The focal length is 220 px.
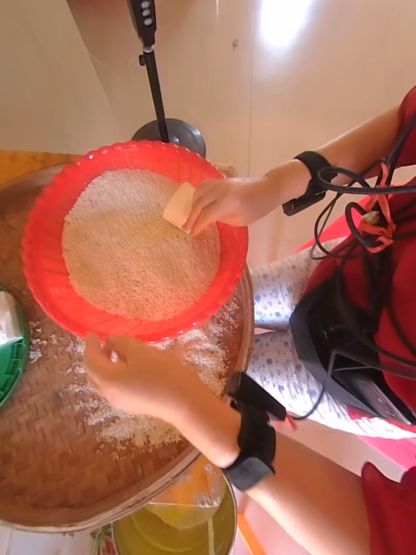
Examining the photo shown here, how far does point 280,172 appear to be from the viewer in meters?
0.332

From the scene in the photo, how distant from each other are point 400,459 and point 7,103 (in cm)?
185.6

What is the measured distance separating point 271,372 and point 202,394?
0.263 meters

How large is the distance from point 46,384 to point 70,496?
18.8 cm

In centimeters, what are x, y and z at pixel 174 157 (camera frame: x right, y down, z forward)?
(-6.3, -22.6, 42.2)

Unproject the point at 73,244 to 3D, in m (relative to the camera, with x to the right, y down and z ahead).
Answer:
(-0.253, -0.062, 0.420)

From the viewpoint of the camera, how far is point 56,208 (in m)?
0.400

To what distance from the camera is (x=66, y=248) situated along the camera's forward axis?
1.366ft

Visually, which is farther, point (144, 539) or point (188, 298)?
point (144, 539)

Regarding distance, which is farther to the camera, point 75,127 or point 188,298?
point 75,127

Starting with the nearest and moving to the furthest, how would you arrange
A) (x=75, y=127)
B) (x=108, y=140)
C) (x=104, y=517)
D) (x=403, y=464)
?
(x=104, y=517)
(x=403, y=464)
(x=75, y=127)
(x=108, y=140)

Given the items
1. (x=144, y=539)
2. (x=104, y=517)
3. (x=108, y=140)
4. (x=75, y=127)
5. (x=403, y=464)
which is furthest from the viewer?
(x=108, y=140)

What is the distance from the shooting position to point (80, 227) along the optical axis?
0.428m

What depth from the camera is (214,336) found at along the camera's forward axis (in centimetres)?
44.0

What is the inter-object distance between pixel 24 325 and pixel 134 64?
134.8cm

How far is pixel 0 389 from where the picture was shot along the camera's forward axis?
1.282ft

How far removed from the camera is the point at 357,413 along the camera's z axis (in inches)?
14.91

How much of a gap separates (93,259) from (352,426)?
56.7cm

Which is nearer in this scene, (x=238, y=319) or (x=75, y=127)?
(x=238, y=319)

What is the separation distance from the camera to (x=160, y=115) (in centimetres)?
107.2

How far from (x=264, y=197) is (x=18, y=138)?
1589mm

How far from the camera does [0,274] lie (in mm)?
469

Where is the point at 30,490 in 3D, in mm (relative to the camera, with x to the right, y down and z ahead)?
(-305, 367, 384)
